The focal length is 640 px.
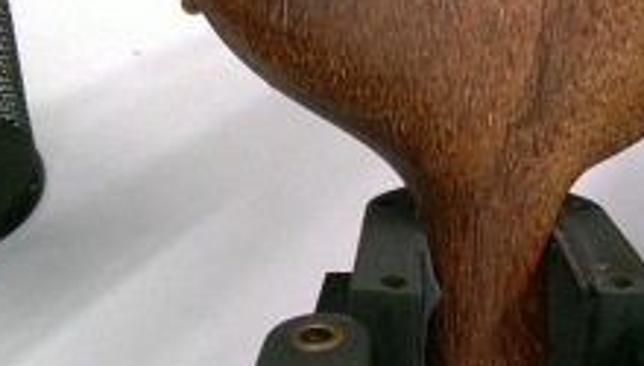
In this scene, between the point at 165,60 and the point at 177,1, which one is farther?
the point at 177,1

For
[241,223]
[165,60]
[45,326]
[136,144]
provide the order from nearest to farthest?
[45,326], [241,223], [136,144], [165,60]

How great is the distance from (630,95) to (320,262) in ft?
0.616

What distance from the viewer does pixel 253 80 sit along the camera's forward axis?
0.345 m

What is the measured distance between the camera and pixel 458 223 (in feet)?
0.301

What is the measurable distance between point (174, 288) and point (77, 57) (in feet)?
0.471

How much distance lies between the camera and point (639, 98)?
90 mm

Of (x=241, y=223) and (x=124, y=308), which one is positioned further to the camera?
(x=241, y=223)

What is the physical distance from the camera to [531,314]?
8.8cm

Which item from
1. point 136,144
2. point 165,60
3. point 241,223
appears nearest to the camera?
point 241,223

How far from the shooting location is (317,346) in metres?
0.072

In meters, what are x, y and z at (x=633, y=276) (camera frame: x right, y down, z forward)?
(0.040, 0.012, 0.076)

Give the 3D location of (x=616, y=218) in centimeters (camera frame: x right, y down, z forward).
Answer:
(15.6, 1.8, 31.8)

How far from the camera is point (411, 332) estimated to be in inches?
3.10

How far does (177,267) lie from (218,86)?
0.115 m

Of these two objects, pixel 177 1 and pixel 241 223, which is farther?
pixel 177 1

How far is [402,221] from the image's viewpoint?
10.1cm

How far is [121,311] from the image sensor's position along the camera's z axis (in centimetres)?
23.6

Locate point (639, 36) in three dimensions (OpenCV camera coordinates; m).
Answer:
(0.046, -0.022, 0.089)

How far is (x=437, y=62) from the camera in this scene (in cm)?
9.2

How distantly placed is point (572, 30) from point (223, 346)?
178 mm

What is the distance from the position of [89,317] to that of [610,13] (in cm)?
20.1

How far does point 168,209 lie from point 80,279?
4.5 cm
